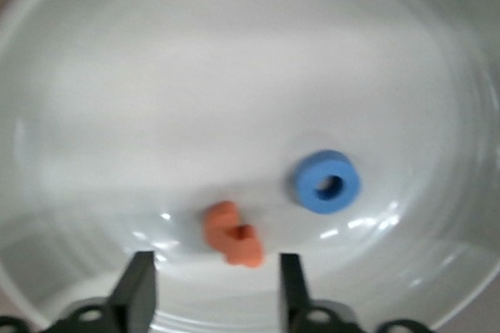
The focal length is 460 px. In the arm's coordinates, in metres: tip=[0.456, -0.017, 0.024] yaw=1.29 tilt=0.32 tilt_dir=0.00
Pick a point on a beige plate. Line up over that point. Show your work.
Beige plate: at (80, 37)
Where the gripper would land: (217, 243)
Error right in the picture ≈ -0.039 m
Error up in the picture ≈ 0.085 m
Picture right, in the arm's axes = (cos(yaw), sin(yaw)) = (cos(1.29), sin(1.29)) = (0.277, 0.961)
Picture up, in the arm's axes = (-sin(yaw), cos(yaw)) = (-0.961, 0.277)
Move = error right × picture right + error up × picture up = -0.039 × (0.277, 0.961) + 0.085 × (-0.961, 0.277) = (-0.092, -0.014) m
Target = tip + move = (0.456, -0.017) + (-0.092, -0.014) = (0.364, -0.031) m
Distance to move = √((-0.092)² + (-0.014)²) = 0.093 m
Lined up before the move (within 0.02 m)? 0.093 ≥ 0.02, so no
